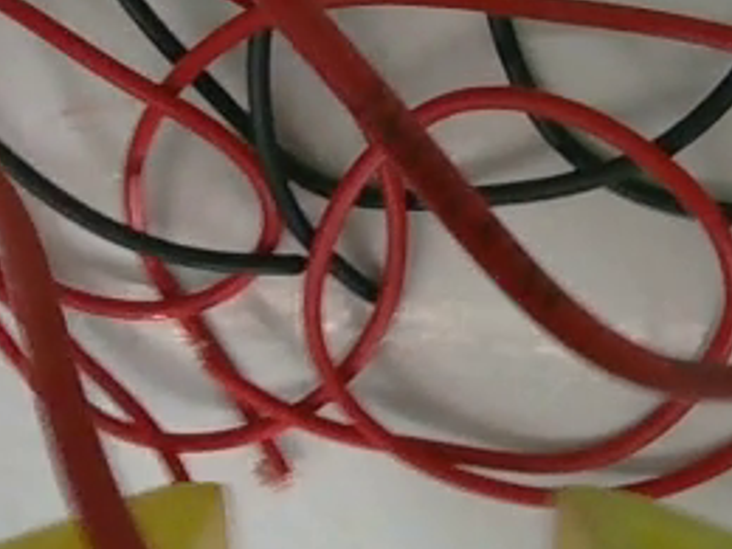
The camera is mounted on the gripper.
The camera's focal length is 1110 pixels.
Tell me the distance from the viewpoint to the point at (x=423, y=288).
0.170 m
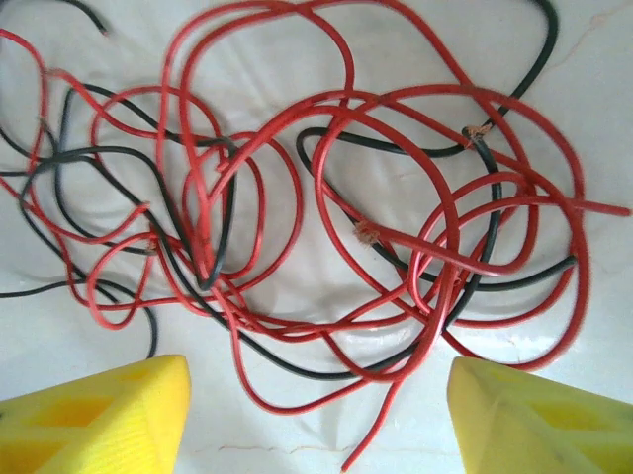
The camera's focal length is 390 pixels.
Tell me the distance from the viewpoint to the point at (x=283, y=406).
0.207 m
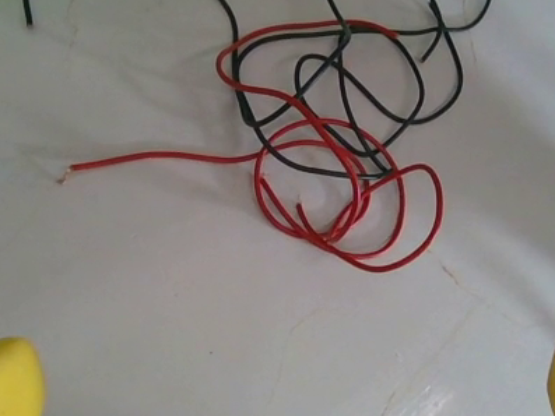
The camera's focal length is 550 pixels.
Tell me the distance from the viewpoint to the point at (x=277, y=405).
0.283 m
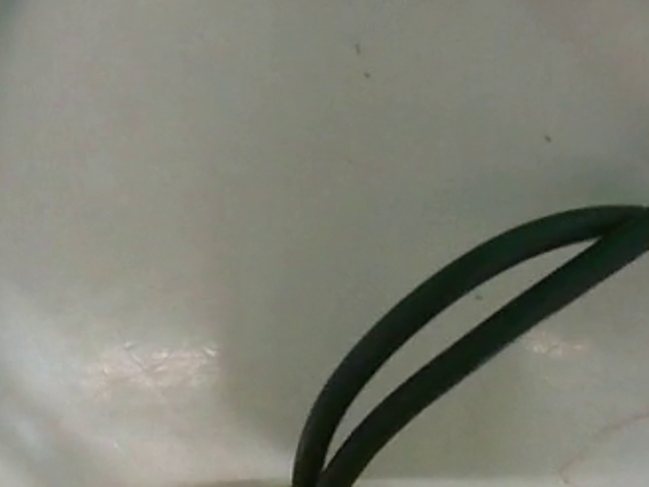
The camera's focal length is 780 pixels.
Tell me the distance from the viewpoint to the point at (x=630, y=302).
0.086 m
